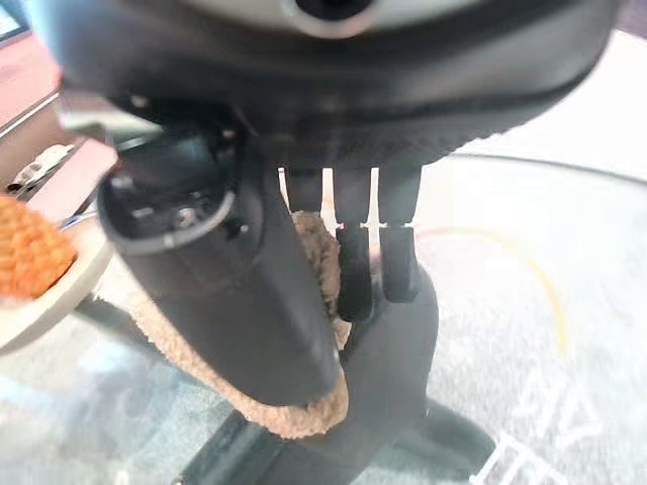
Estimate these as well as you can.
What is the true 3D distance from point column 316, row 140 to point column 263, row 278? (in mm) Leave out the unit.

32

What is the true 3D distance from point column 171, row 223 to point column 136, row 295? (in mm) Leave out the unit.

93

What is the true 3D distance from point column 526, row 55 to point column 297, row 134? (in mm) Leave out the unit.

39

Say which is nearer to the lens: point column 136, row 295 or point column 263, row 278.

point column 263, row 278

Estimate depth: point column 301, row 259. (in mm) Leave out the unit.

83

Checking: how far is point column 171, row 223 from my camera right now? (in mm) Leave out the unit.

61

How far is point column 297, row 134 from me, looking through this camera? (in mm) Leave out the unit.

61

What's the z-distance of point column 526, row 55 from the camera? (in mm) Leave out the unit.

44

